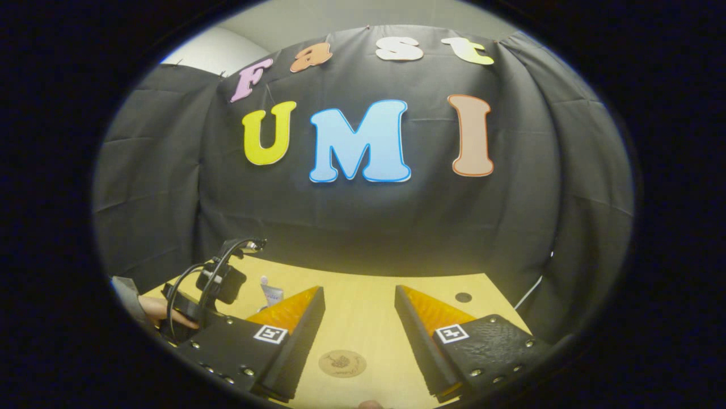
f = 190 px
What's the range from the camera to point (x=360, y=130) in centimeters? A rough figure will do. 60 centimetres.
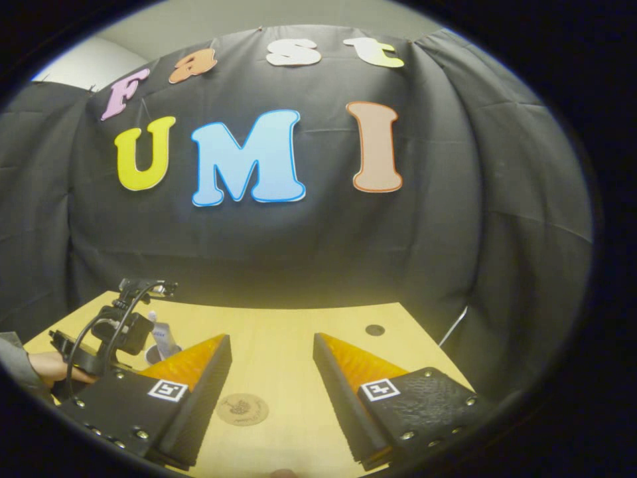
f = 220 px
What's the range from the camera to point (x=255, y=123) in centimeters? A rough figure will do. 57 centimetres.
